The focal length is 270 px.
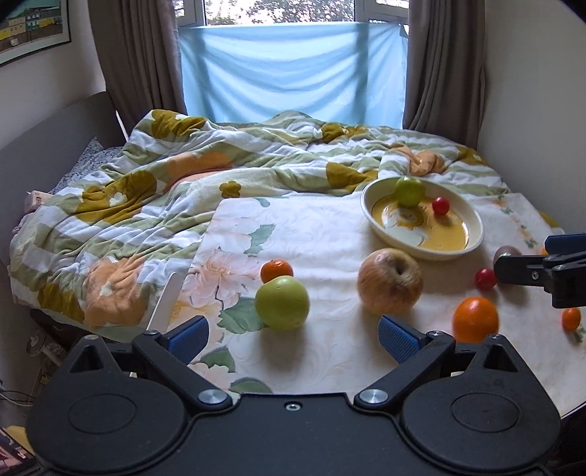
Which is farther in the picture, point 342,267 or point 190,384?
point 342,267

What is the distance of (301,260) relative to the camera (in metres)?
0.34

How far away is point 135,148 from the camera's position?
902 millimetres

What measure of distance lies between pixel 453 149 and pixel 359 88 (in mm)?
664

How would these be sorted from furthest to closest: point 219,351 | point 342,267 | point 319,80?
point 319,80 > point 342,267 > point 219,351

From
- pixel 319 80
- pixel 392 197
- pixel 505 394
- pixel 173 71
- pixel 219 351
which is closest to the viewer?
pixel 505 394

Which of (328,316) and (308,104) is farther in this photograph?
(308,104)

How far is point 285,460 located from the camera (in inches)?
1.67

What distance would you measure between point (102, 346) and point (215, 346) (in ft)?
0.64

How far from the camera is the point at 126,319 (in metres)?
0.55

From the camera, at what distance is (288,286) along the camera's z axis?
255 millimetres

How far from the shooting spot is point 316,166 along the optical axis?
2.676ft

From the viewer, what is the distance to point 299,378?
0.23m

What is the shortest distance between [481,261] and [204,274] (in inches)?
15.04

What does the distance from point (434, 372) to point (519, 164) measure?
1311 mm

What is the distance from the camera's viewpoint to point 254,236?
380 millimetres

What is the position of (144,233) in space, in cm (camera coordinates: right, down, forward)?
(-42.3, -6.5, 69.7)

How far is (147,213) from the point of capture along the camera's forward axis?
787mm

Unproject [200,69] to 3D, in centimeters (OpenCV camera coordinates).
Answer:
(-53.1, -107.6, 123.5)

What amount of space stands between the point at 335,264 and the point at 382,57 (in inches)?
57.33

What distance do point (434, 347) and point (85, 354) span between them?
0.12 metres

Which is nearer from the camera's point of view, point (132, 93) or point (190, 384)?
point (190, 384)

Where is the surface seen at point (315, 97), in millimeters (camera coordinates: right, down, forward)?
(128, -897, 1361)
